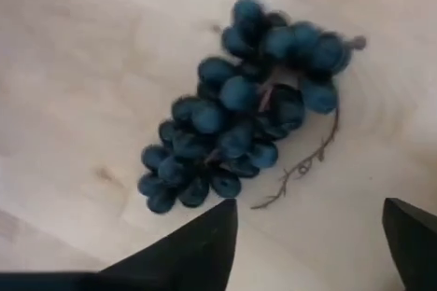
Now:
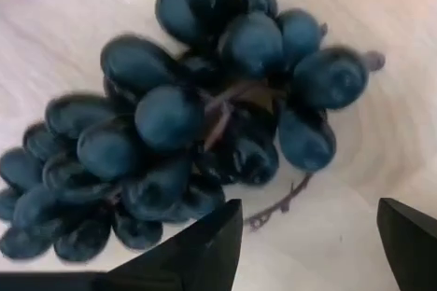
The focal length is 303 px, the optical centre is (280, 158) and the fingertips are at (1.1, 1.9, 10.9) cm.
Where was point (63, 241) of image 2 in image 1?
[183, 195]
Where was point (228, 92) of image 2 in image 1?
[269, 80]
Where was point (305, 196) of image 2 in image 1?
[334, 146]
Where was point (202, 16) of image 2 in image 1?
[247, 38]
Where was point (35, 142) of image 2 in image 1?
[164, 131]
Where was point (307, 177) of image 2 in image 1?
[333, 132]
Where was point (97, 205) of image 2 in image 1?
[200, 165]
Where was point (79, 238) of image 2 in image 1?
[192, 193]
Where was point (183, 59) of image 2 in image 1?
[240, 65]
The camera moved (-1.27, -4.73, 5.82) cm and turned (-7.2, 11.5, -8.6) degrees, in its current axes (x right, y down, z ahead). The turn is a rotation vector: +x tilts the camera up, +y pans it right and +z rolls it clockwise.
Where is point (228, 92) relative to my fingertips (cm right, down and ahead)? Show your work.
In image 1: (269, 80)
Lens distortion: small
Without the rotation = (269, 80) rotated by (7.2, -11.5, 8.6) degrees = (221, 30)
Shift in y = 30 - 92 = -62 px
Pixels from centre = 30 - 158 = -128 px
Depth = (focal length · move down - pixels from centre · move ahead) / shift = (303 · (-4.73) - (-128) · 5.82) / (-62) = (-1433.19 - (-744.96)) / (-62) = -688.23 / (-62) = 11.1 cm
Right of the camera = (x - centre x) · depth / focal length = (228 - 280) · 11.1 / 303 = -1.9 cm
Down from the camera = (y - centre y) · depth / focal length = (92 - 158) · 11.1 / 303 = -2.4 cm
Offset = (right, down, depth) - fingertips = (-1.9, -2.4, 11.1) - (1.1, 1.9, 10.9) = (-3.0, -4.3, 0.2) cm
Between the fingers? no
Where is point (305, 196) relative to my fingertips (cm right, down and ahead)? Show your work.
In image 1: (334, 146)
Lens distortion: small
Without the rotation = (334, 146) rotated by (7.2, -11.5, 8.6) degrees = (277, 112)
Shift in y = 112 - 196 = -84 px
Pixels from centre = 112 - 158 = -46 px
Depth = (focal length · move down - pixels from centre · move ahead) / shift = (303 · (-4.73) - (-46) · 5.82) / (-84) = (-1433.19 - (-267.72)) / (-84) = -1165.47 / (-84) = 13.9 cm
Right of the camera = (x - centre x) · depth / focal length = (305 - 280) · 13.9 / 303 = 1.1 cm
Down from the camera = (y - centre y) · depth / focal length = (196 - 158) · 13.9 / 303 = 1.7 cm
Offset = (right, down, depth) - fingertips = (1.1, 1.7, 13.9) - (1.1, 1.9, 10.9) = (0.0, -0.2, 3.0) cm
Between the fingers? no
